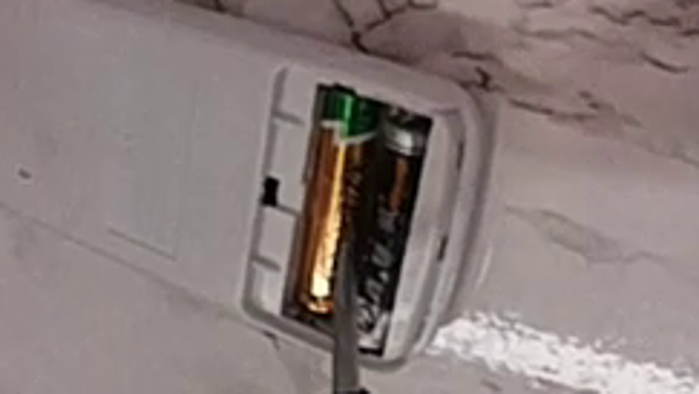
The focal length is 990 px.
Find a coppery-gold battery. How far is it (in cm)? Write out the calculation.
Pixel: (346, 119)
Endpoints: (313, 318), (350, 93)
Size in pixels = √((350 − 313)² + (318 − 93)²) = 228 px
Actual size ≈ 4.2 cm
Distance from the camera = focal length × actual size ÷ size in pixels = 990 × 4.2 ÷ 228 = 18.2 cm
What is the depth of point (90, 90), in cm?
18.9
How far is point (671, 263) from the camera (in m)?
0.162
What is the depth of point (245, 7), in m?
0.187
